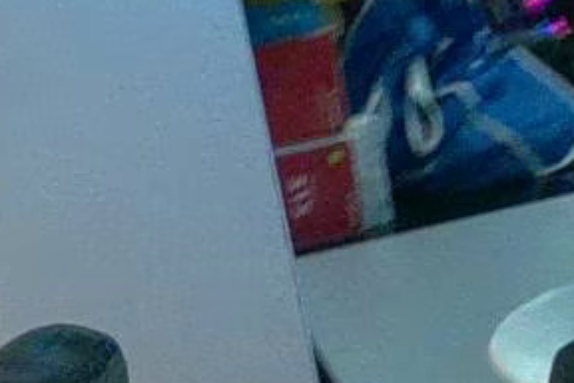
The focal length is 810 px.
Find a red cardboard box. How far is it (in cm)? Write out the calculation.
Location: (297, 68)
Opposite edges: (292, 38), (315, 137)
Apparent span = sqrt((315 - 292)**2 + (137 - 38)**2) = 102 px
Actual span ~ 9.8 cm
Distance from the camera = focal length * actual span / apparent span = 810 * 9.8 / 102 = 77.8 cm
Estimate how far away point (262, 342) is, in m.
0.240
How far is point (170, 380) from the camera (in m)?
0.238
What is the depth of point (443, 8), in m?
0.905
